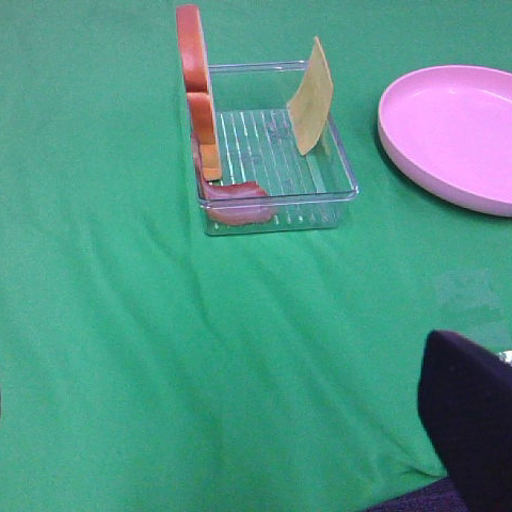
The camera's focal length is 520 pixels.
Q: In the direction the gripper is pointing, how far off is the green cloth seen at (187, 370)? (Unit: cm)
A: 21.8 centimeters
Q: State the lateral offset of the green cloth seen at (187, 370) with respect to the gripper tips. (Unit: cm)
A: left by 1.2 centimeters
